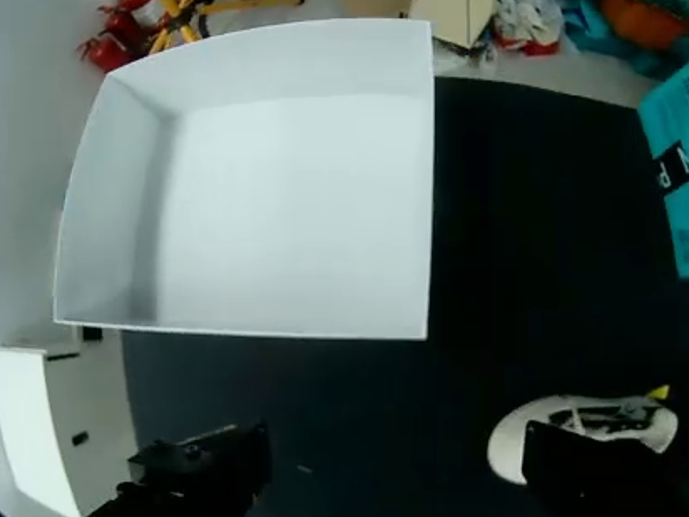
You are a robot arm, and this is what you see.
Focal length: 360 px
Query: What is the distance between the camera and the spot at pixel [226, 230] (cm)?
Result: 41.5 cm
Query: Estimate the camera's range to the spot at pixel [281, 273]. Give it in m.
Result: 0.399 m
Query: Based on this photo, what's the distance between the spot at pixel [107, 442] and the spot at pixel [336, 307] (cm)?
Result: 153.5 cm
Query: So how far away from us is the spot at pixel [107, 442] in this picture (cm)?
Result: 117.6 cm
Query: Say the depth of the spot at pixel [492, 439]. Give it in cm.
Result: 32.6 cm
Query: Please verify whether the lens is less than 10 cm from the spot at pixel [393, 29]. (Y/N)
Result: N
